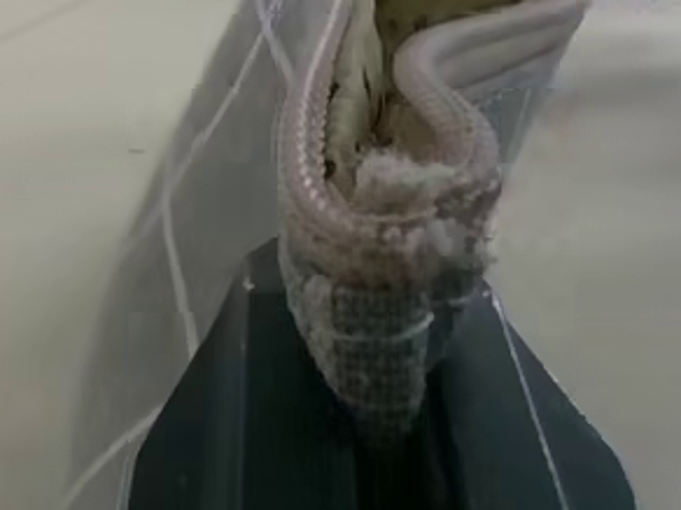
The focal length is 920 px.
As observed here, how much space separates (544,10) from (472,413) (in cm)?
6.0

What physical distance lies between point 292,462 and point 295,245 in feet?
0.048

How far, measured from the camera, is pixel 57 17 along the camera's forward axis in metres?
0.404

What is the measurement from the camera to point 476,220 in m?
0.063

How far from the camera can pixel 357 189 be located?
0.064 m

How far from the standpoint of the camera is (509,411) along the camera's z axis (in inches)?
2.56

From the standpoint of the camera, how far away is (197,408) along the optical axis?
64 mm

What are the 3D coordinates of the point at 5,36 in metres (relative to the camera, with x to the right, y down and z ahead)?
(-0.143, -0.094, 0.378)

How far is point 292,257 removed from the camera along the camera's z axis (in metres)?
0.065

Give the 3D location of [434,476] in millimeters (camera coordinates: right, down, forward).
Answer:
(6, 15, 62)

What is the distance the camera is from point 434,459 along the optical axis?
2.46 inches

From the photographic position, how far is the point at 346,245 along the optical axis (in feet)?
0.196

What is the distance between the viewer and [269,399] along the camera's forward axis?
0.206 feet

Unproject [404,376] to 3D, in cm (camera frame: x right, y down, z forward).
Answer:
(0.4, 0.8, 6.4)
